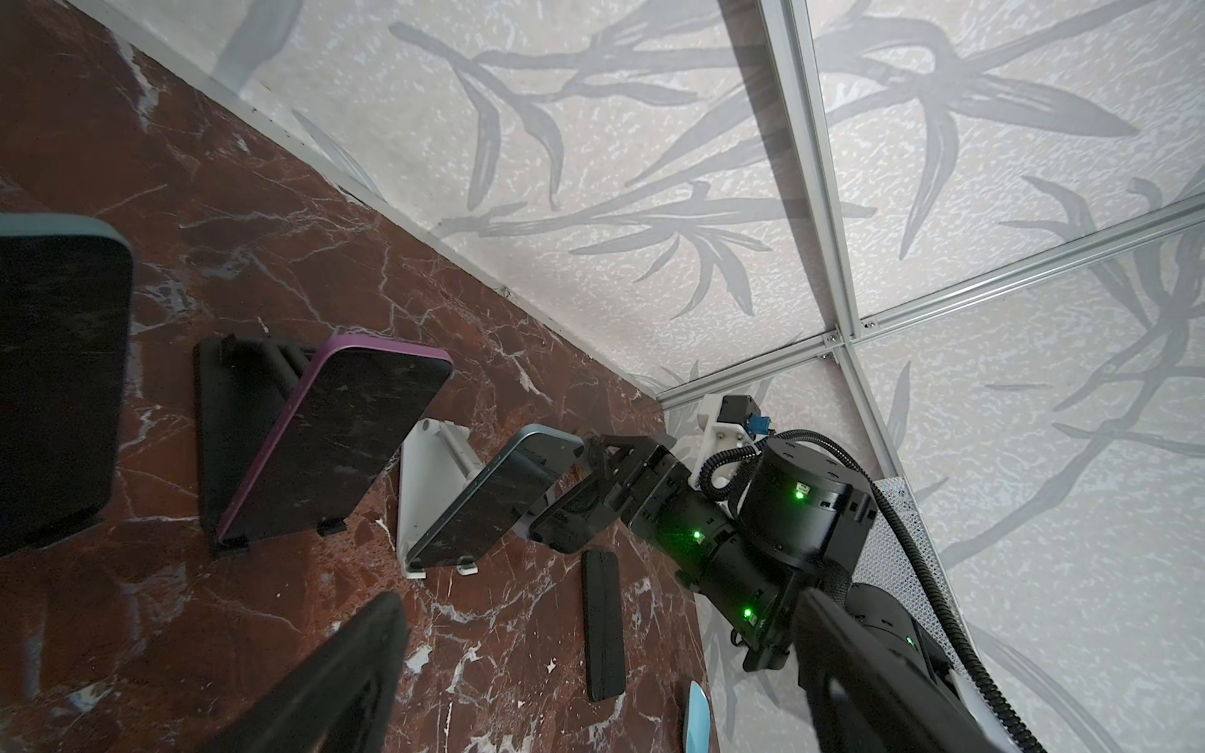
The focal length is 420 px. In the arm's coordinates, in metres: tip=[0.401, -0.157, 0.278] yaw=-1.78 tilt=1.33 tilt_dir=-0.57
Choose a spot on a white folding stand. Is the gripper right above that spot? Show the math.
White folding stand: pixel (441, 464)
Where the gripper would land: (146, 689)
Offset right in the picture ≈ 0.122 m
Offset up in the picture ≈ 0.162 m
Picture right, in the arm's axes = (cos(yaw), sin(yaw)) = (cos(-1.78), sin(-1.78)) = (-0.208, -0.978)
Picture up, in the arm's axes = (-sin(yaw), cos(yaw)) = (0.978, -0.208)
Move = offset right × picture right + offset up × picture up = 0.122 × (-0.208, -0.978) + 0.162 × (0.978, -0.208) = (0.133, -0.153) m
New position = tip + move = (0.401, -0.157) + (0.133, -0.153) = (0.534, -0.310) m
Distance to move = √(0.133² + (-0.153)²) = 0.203 m
Lined up (within 0.02 m)? 0.203 ≥ 0.02, so no
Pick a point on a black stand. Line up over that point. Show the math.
Black stand: pixel (248, 372)
Where the gripper would land: (146, 689)
Offset right in the picture ≈ -0.034 m (measured parallel to the ground, though from here the point appears right of the landing spot)
Offset up in the picture ≈ 0.159 m
Picture right, in the arm's axes = (cos(yaw), sin(yaw)) = (cos(-1.78), sin(-1.78)) = (-0.208, -0.978)
Picture up, in the arm's axes = (-sin(yaw), cos(yaw)) = (0.978, -0.208)
Move = offset right × picture right + offset up × picture up = -0.034 × (-0.208, -0.978) + 0.159 × (0.978, -0.208) = (0.163, 0.000) m
New position = tip + move = (0.401, -0.157) + (0.163, 0.000) = (0.564, -0.157) m
Distance to move = √(0.163² + 0.000²) = 0.163 m
Lined up to begin with (within 0.02 m)? 0.163 ≥ 0.02, so no
